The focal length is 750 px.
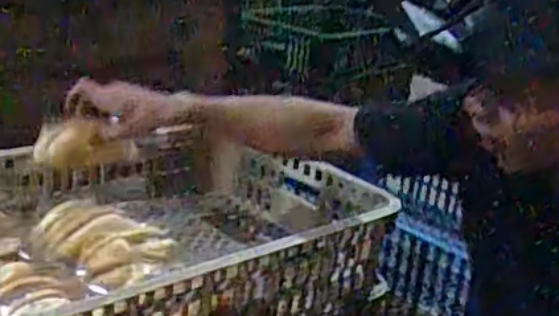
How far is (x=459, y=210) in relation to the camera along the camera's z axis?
3.741 ft

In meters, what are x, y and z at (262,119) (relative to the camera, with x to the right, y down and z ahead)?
(-0.025, -0.056, 1.089)

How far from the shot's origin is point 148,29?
0.905 metres

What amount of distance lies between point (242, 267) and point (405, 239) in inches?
17.61

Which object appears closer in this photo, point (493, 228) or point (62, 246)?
point (62, 246)

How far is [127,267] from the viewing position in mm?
930

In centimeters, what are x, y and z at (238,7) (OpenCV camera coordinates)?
(-4.7, -17.3, 85.2)

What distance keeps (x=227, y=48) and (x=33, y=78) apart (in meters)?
0.307

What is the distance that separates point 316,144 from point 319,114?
68mm

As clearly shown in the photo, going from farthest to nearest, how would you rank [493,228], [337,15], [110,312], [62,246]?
1. [493,228]
2. [62,246]
3. [337,15]
4. [110,312]

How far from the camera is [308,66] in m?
0.993

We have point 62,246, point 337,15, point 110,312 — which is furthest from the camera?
point 62,246

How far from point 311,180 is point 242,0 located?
422 millimetres

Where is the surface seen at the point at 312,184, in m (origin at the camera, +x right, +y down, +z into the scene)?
(0.053, 0.042, 1.199)

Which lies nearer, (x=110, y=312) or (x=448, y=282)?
(x=110, y=312)

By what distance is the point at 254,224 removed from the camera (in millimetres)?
1267

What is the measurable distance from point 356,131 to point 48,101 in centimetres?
45.3

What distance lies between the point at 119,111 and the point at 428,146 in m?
0.436

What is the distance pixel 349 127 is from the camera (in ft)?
3.576

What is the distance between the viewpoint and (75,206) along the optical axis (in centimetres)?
105.4

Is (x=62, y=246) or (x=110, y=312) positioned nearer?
(x=110, y=312)

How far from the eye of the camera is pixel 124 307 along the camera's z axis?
766 millimetres

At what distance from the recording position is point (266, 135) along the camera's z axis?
3.669 feet
